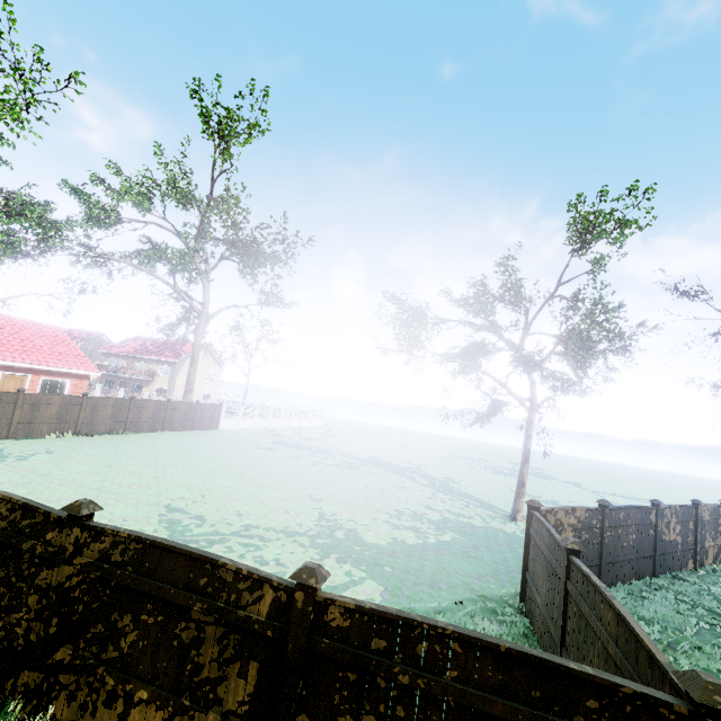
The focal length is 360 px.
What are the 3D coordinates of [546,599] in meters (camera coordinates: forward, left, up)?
(6.96, -3.60, -4.63)

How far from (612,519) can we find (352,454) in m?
21.8

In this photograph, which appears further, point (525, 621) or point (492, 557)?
point (492, 557)

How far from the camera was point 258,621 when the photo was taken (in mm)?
3729

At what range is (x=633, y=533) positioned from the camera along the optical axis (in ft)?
37.2

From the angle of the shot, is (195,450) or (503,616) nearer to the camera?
(503,616)

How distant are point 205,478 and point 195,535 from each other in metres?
6.61

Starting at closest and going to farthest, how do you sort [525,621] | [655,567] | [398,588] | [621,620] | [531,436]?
[621,620]
[525,621]
[398,588]
[655,567]
[531,436]

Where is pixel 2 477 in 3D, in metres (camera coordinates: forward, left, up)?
(12.52, 12.43, -4.05)

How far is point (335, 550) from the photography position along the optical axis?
10.5 metres

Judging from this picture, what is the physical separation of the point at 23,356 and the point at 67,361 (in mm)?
3067

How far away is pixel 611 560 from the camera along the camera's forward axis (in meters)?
10.6

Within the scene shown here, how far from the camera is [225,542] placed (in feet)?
32.7

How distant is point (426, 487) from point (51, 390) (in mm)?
27189

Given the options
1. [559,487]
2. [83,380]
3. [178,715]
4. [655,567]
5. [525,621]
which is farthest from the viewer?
[559,487]

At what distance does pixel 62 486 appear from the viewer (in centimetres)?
1251

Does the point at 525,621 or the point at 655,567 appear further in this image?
the point at 655,567

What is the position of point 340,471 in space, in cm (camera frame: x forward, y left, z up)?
(2252, 123, -693)

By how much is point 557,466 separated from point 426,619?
5512 centimetres

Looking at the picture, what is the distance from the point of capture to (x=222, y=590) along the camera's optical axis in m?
3.91

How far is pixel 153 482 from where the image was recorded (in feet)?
47.4

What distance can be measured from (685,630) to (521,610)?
3907 mm

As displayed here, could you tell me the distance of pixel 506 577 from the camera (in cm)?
1051
